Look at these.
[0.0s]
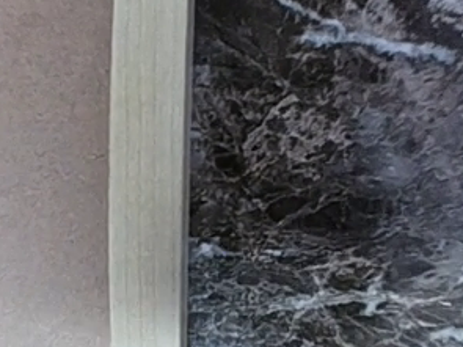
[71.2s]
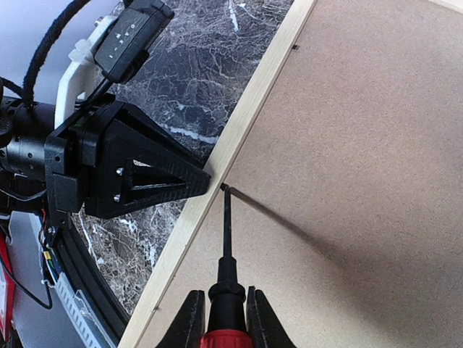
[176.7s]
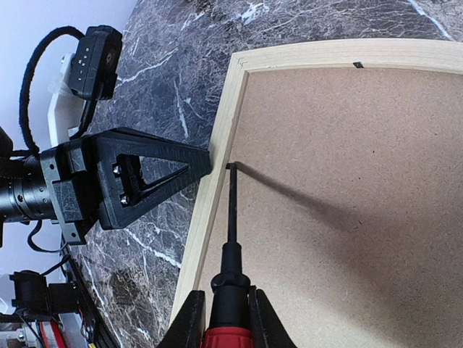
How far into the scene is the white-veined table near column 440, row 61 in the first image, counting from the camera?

Roughly 15.0 cm from the viewpoint.

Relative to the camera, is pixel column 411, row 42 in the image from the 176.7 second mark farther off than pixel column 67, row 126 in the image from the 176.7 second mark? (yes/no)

no

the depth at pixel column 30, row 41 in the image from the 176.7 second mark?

Roughly 36.9 cm.

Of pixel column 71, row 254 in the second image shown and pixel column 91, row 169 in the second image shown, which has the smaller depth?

pixel column 91, row 169 in the second image shown

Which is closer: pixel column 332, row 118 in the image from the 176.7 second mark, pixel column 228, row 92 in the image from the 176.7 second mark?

Pixel column 332, row 118 in the image from the 176.7 second mark is closer to the camera.

